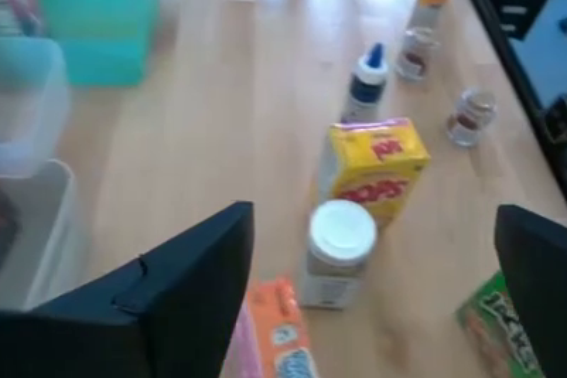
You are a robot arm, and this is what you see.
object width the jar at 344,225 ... 3.8 cm
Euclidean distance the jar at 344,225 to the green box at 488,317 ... 14.0 cm
